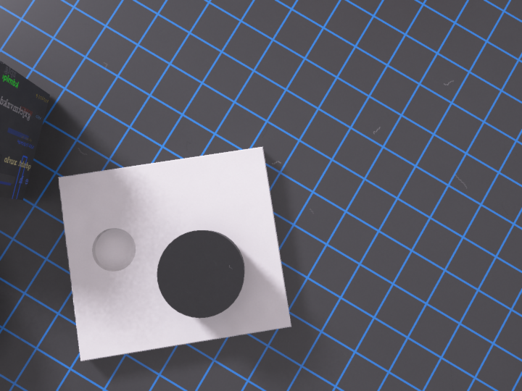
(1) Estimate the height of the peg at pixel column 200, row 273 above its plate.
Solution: 2.2 cm
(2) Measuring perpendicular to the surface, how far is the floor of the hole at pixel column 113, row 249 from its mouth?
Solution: 0.5 cm
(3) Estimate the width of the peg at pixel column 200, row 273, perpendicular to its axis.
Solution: 4.4 cm
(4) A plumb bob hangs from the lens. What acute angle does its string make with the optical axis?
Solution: 5°
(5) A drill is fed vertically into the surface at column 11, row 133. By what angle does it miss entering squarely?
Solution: 90°
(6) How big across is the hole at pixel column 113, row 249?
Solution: 2.4 cm
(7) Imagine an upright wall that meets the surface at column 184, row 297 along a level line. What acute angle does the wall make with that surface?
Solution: 90°
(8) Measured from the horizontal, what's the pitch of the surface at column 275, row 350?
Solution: 0°
